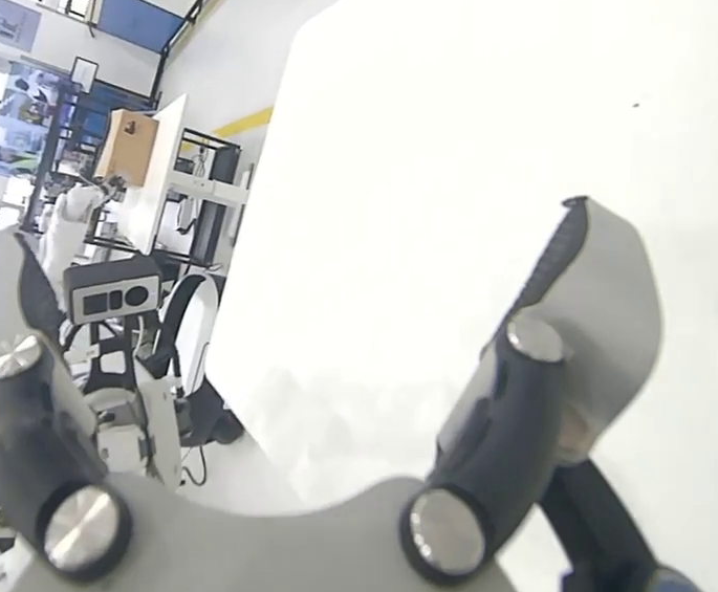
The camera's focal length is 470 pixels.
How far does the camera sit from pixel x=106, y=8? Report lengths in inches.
155.0 inches.
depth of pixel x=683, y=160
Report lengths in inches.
9.9 inches.
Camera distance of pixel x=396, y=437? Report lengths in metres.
0.417 metres.
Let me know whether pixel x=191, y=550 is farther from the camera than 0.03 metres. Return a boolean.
True
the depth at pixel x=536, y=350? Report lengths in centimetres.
8.3 centimetres.
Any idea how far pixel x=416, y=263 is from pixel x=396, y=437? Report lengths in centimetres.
14.2 centimetres.
